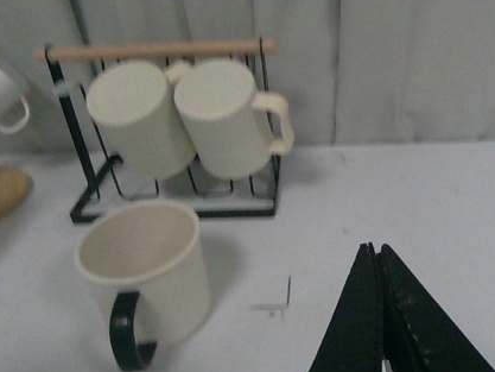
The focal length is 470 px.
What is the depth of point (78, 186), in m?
0.581
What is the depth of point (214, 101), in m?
0.424
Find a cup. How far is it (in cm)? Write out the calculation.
Position in the image: (139, 257)
Edges: (123, 207), (178, 341)
Size in the image = √((178 − 123)² + (341 − 207)²) = 145 px
True size ≈ 11.9 cm
Distance = focal length × true size / size in the image = 470 × 11.9 / 145 = 38.6 cm
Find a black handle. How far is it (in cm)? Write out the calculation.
Position in the image: (133, 355)
Edges: (117, 296), (141, 369)
Size in the image = √((141 − 117)² + (369 − 296)²) = 77 px
True size ≈ 5.4 cm
Distance = focal length × true size / size in the image = 470 × 5.4 / 77 = 33.0 cm
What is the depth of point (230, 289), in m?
0.434
